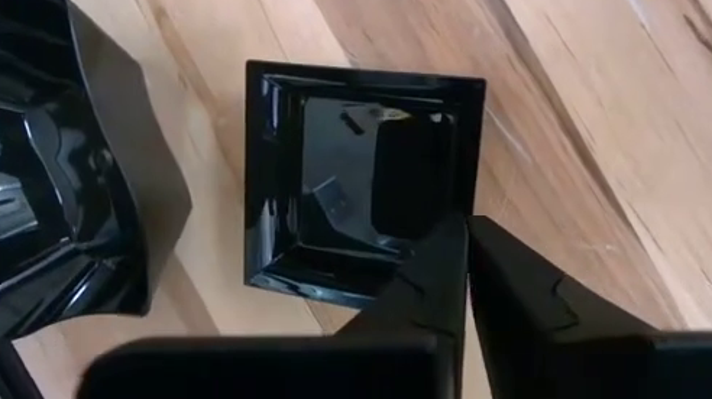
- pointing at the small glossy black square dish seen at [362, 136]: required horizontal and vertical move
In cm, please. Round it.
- left: 3 cm, up: 2 cm
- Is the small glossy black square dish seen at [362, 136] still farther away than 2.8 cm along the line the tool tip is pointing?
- no
